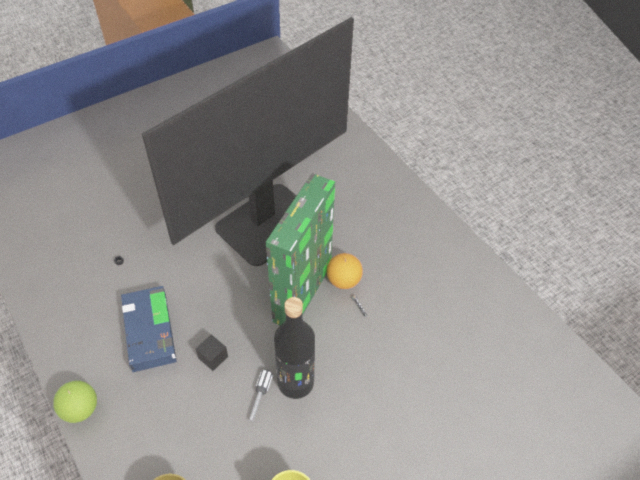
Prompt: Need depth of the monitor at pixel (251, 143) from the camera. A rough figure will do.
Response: 1.4 m

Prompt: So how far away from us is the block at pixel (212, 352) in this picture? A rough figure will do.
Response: 1.4 m

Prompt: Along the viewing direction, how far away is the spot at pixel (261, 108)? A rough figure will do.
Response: 1.3 m

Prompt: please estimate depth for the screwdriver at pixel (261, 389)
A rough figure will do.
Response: 1.3 m

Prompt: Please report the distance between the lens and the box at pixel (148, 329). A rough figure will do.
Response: 1.4 m

